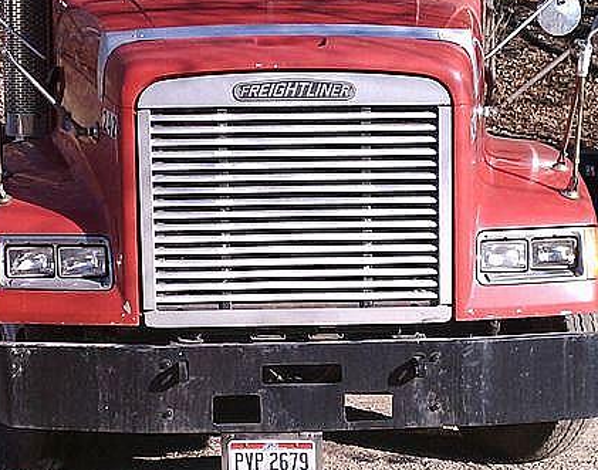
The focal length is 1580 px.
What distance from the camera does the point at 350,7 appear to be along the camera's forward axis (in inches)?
257

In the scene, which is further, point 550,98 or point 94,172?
point 550,98

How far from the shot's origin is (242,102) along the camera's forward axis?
5772 millimetres

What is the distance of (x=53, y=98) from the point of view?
702cm

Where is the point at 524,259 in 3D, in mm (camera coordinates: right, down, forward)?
(866, 93, 6035)

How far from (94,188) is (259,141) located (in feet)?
2.47

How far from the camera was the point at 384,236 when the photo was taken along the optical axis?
587cm

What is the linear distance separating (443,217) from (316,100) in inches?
25.7

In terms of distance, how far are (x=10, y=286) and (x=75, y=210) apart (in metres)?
0.39

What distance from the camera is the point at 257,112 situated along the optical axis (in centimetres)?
580

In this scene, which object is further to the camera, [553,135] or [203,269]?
[553,135]

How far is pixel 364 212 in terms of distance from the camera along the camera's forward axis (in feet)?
19.1

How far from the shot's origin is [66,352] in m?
5.89

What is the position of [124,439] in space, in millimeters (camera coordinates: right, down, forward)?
(-825, 966, 7434)

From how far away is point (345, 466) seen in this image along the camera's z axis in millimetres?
6949

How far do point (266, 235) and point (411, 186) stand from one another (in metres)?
0.57

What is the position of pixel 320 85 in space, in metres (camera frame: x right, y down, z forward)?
(0.08, -0.55, 5.78)

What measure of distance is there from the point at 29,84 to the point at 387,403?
93.5 inches

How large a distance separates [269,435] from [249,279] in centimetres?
60

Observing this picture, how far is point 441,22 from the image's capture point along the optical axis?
6.43m
